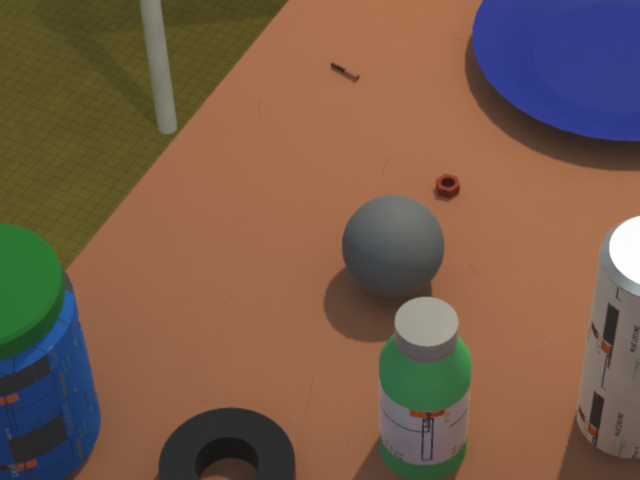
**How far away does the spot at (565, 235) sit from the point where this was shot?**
0.924 m

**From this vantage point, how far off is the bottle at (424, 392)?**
0.761 m

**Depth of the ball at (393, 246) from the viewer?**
0.856 m

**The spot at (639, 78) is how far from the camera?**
1.005 m

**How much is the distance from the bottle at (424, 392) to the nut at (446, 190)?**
0.209 m

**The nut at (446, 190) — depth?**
0.942 m

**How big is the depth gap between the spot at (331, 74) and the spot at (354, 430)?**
0.186 m

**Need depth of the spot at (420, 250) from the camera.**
0.860 m

